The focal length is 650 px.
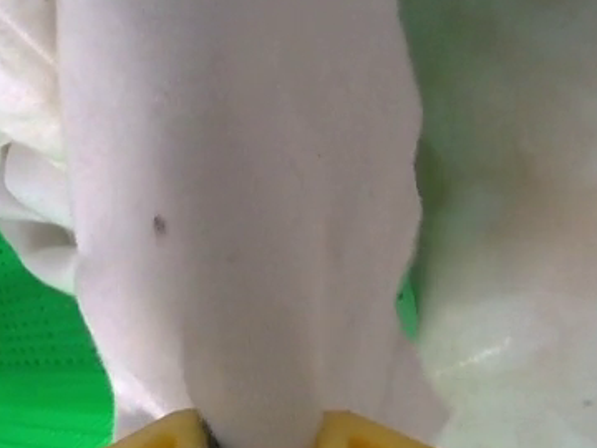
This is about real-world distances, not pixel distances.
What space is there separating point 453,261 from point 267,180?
9.5 cm

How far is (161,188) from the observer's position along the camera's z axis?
0.275ft

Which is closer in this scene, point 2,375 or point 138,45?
point 138,45

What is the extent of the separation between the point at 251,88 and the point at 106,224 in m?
0.027

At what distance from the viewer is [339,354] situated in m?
0.096

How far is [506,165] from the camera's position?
0.514ft

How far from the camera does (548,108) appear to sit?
0.148 meters

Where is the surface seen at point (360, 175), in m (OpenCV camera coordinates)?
(0.010, -0.008, 0.103)

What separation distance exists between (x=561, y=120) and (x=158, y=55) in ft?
0.323

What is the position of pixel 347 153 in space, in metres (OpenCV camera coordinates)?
(0.007, -0.011, 0.101)

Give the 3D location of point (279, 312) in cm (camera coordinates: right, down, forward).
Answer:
(-0.3, 1.1, 8.3)

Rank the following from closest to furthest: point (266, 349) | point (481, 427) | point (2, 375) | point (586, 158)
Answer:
point (266, 349) < point (586, 158) < point (481, 427) < point (2, 375)

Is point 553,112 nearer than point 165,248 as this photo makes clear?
No

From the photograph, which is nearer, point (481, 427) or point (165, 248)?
point (165, 248)

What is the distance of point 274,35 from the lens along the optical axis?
9.1cm

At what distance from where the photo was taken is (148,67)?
85 mm

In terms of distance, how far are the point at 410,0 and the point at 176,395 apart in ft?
0.397

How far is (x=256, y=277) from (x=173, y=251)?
0.011 metres

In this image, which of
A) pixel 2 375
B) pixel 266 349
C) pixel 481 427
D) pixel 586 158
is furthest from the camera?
pixel 2 375

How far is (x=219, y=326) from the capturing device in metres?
0.081

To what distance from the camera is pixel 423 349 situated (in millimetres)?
180

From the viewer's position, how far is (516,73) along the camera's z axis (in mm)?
151

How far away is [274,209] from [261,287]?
0.035 ft
